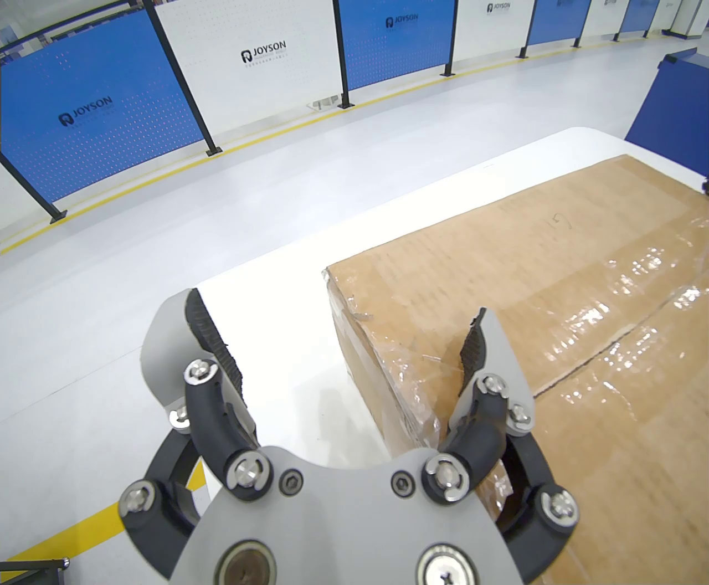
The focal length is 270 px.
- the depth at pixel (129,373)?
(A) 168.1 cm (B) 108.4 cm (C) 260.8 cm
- B
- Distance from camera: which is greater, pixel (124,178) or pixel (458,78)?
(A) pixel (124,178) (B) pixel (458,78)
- B
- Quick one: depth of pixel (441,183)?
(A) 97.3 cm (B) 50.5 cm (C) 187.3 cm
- B
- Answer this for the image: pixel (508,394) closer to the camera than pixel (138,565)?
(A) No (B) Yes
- B
